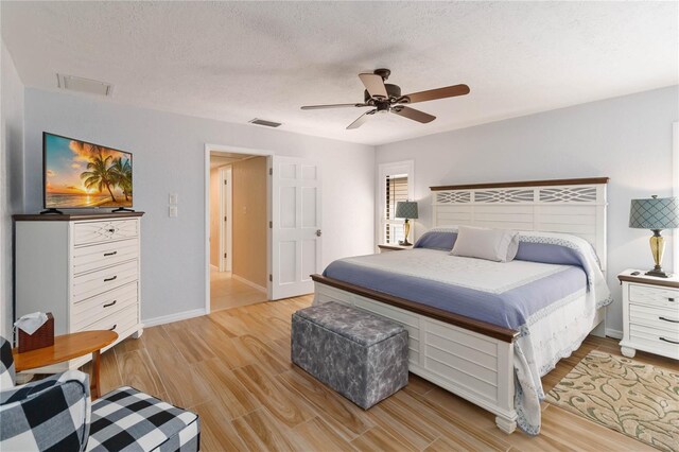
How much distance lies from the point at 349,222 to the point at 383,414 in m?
3.71

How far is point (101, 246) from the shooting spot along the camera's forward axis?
107 inches

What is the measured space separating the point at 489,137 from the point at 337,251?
2.81 metres

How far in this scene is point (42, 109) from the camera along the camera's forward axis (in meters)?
3.01

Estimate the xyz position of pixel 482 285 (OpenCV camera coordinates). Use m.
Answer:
(1.00, 0.42, 2.28)

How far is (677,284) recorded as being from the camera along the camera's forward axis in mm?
2641

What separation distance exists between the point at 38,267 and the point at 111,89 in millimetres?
1687

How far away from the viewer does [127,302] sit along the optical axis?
3.09m

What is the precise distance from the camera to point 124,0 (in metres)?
1.76

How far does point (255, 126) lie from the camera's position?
4.40 meters

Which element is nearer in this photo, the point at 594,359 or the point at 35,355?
the point at 35,355

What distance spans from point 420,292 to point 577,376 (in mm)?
1448

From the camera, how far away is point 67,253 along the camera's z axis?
2.39 meters

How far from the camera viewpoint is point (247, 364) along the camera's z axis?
2.76 metres

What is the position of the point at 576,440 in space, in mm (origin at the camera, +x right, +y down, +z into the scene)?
(1355, 1228, 1860)

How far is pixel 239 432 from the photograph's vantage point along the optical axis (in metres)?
1.93

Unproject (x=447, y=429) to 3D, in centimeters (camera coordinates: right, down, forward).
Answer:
(65, 122, 196)

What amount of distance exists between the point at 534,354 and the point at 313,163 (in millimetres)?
3821

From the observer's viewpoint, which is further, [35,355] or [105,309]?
[105,309]

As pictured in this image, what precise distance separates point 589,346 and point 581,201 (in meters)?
1.47

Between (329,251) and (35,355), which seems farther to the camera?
(329,251)

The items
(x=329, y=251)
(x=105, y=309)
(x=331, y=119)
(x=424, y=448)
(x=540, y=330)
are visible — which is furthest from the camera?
(x=329, y=251)

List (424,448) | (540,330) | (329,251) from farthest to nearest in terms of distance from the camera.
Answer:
(329,251) > (540,330) > (424,448)
